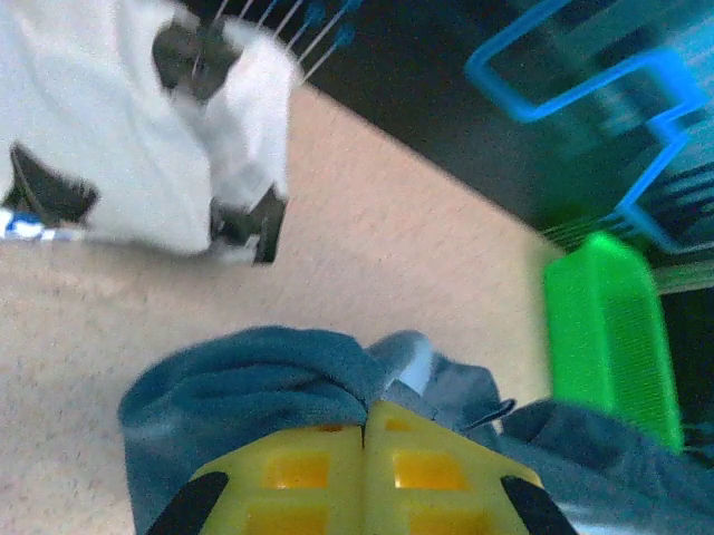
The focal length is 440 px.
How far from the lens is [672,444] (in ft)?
2.328

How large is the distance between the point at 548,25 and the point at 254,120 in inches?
11.54

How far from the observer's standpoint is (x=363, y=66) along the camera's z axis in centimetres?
47.7

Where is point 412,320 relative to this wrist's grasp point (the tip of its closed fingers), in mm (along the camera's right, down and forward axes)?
(66, 31, 440)

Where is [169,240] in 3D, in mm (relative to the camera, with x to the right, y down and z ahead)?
(-131, -19, 302)

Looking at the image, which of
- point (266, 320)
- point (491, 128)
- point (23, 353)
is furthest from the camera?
point (491, 128)

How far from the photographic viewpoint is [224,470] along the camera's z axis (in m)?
0.064

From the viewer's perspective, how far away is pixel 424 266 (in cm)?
56.9

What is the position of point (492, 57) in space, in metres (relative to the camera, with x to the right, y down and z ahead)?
(0.141, -0.218, 0.447)

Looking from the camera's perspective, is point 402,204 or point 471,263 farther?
point 471,263

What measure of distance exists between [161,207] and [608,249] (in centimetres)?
69.4

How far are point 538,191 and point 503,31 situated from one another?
0.960 feet

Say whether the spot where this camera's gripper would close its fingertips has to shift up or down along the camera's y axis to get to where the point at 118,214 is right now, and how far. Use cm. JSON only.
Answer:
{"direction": "up", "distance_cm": 6.8}

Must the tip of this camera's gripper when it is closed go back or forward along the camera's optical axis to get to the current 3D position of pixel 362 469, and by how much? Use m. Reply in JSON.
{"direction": "back", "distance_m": 0.029}

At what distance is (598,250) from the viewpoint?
0.700m

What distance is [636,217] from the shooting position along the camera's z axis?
2.261 feet

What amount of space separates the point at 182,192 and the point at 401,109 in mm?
321

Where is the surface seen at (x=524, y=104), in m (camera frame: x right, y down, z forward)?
(0.195, -0.189, 0.501)

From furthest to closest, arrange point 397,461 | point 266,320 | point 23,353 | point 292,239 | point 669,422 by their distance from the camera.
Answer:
point 669,422 > point 292,239 > point 266,320 > point 23,353 > point 397,461

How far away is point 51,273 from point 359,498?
343 mm

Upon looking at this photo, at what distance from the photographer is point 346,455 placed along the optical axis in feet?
0.225

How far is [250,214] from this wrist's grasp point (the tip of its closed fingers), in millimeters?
265

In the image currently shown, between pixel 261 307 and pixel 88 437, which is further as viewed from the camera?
pixel 261 307

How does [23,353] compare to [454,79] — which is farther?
[454,79]

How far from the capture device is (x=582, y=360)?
0.642m

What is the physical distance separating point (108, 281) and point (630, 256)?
0.805 metres

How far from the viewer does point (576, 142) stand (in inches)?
21.64
